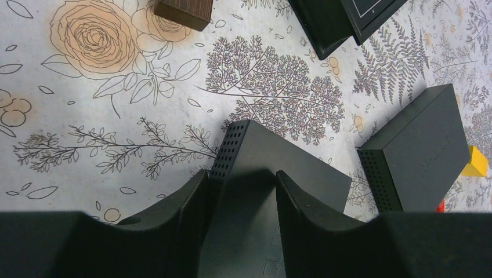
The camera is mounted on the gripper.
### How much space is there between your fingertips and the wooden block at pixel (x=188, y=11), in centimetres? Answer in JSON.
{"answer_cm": 9.7}

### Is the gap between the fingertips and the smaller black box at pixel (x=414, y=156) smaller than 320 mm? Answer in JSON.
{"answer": true}

